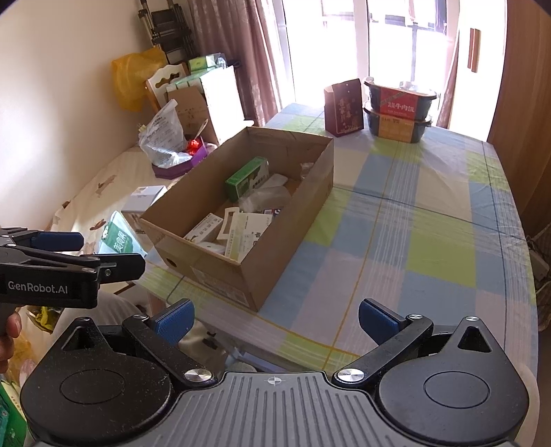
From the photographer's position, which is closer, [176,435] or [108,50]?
[176,435]

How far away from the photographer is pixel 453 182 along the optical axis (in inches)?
21.71

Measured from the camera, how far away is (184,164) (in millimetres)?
1195

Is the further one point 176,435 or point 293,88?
point 293,88

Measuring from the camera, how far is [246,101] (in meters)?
1.773

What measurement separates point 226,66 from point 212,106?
38.2 cm

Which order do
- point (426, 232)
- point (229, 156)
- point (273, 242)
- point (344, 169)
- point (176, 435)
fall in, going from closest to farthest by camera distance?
point (176, 435), point (273, 242), point (426, 232), point (229, 156), point (344, 169)

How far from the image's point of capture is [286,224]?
15.21 inches

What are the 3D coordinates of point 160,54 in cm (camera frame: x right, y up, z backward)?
(-76.9, 115.9, -135.5)

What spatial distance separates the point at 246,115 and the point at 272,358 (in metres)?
1.818

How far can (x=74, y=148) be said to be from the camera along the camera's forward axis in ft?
4.056

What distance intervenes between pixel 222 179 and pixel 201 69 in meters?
1.265

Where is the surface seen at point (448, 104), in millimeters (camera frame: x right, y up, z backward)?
(1083, 767, -1241)

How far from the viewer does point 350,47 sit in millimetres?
1534

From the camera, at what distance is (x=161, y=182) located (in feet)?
3.964

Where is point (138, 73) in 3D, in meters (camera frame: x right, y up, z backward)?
(-0.850, 0.952, -1.265)

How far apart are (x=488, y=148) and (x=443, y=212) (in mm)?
459

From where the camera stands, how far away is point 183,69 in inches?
57.83

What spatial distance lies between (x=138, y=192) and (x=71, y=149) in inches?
36.83

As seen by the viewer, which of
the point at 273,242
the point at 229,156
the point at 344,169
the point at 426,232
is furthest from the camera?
the point at 344,169

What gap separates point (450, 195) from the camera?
1.706 feet

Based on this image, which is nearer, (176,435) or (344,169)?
(176,435)

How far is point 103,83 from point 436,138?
1.844 m
